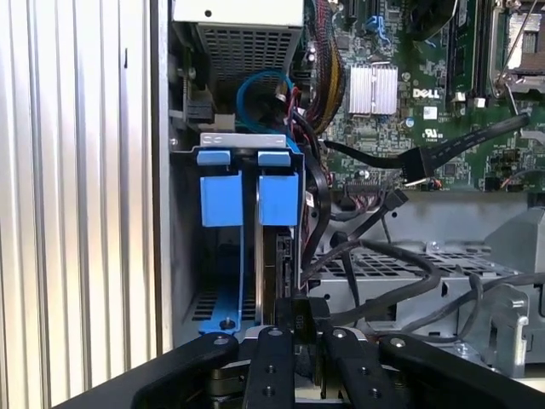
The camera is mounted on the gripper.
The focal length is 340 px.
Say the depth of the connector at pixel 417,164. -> About 14.3 cm.
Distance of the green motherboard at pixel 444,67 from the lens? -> About 31.3 cm.
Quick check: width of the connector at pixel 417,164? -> About 1.3 cm.
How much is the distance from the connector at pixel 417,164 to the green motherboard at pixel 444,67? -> About 22.7 cm.
